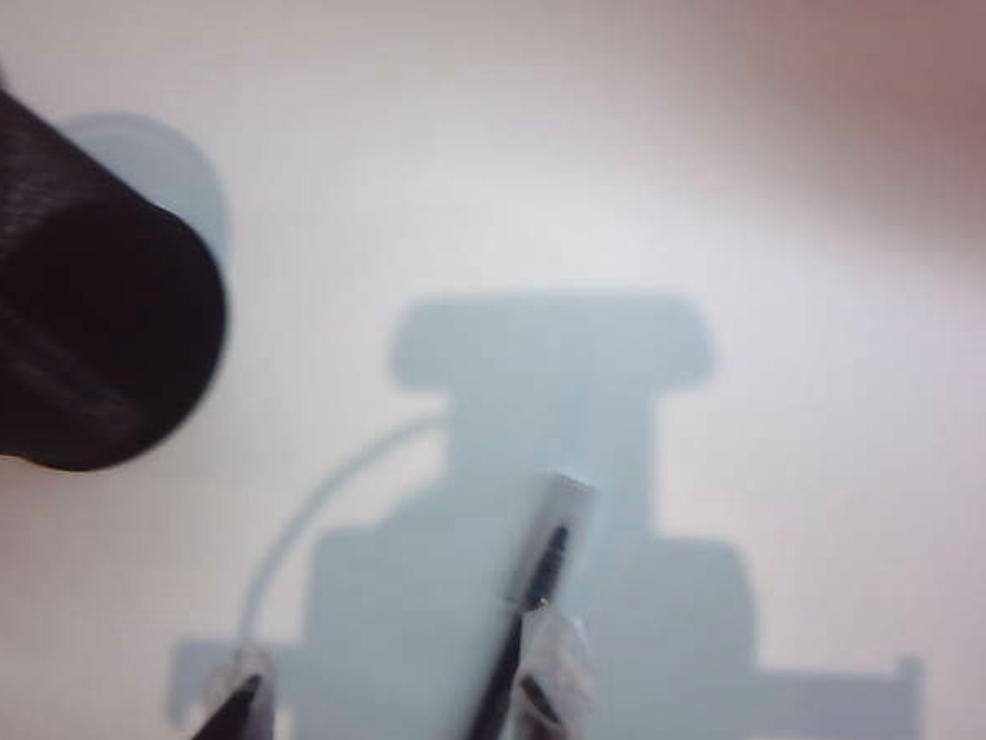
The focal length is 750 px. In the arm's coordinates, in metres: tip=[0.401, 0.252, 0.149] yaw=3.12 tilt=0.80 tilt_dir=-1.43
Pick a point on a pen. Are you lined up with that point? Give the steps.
Pen: pixel (497, 686)
Where the gripper would land, going straight down: (497, 634)
Gap right in the picture ~ 0.000 m
Gap up in the picture ~ -0.013 m
Picture right, in the arm's axes = (cos(yaw), sin(yaw)) = (cos(3.12), sin(3.12)) = (-1.000, 0.022)
Picture up, in the arm's axes = (-sin(yaw), cos(yaw)) = (-0.022, -1.000)
Move = gap right * picture right + gap up * picture up = 0.000 * (-1.000, 0.022) + (-0.013) * (-0.022, -1.000) = (0.000, 0.013) m
Goal = tip + move = (0.401, 0.252) + (0.000, 0.013) = (0.401, 0.265) m
Length of the move = sqrt(0.000**2 + 0.013**2) = 0.013 m
Lined up (within 0.02 m)? 0.013 < 0.02, so yes
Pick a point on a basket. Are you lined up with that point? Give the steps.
Basket: pixel (57, 317)
Where the gripper would land, going straight down: (497, 634)
Gap right in the picture ~ -0.086 m
Gap up in the picture ~ 0.065 m
Picture right, in the arm's axes = (cos(yaw), sin(yaw)) = (cos(3.12), sin(3.12)) = (-1.000, 0.022)
Picture up, in the arm's axes = (-sin(yaw), cos(yaw)) = (-0.022, -1.000)
Move = gap right * picture right + gap up * picture up = -0.086 * (-1.000, 0.022) + 0.065 * (-0.022, -1.000) = (0.085, -0.067) m
Goal = tip + move = (0.401, 0.252) + (0.085, -0.067) = (0.486, 0.185) m
Length of the move = sqrt(0.085**2 + (-0.067)**2) = 0.108 m
Lined up (within 0.02 m)? 0.108 >= 0.02, so no
